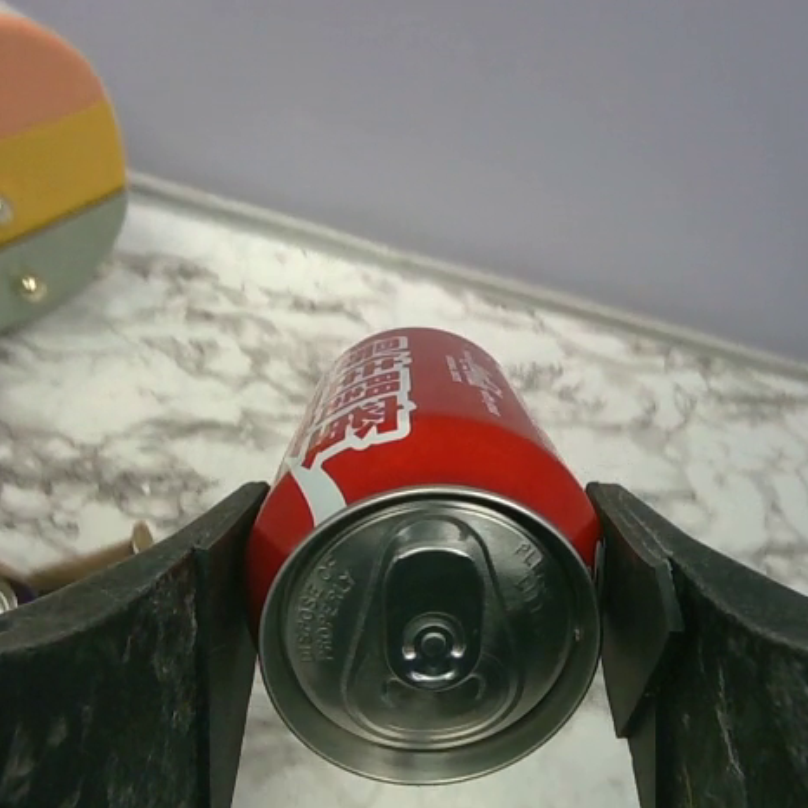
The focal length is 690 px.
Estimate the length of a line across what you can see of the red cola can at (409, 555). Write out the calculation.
Physical size ≈ 6.3 cm
Opposite edges: (247, 555), (595, 555)
Apparent size = 595 - 247 = 348 px
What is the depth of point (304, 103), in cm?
62.6
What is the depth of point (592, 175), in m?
0.647
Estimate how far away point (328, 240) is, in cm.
72.9
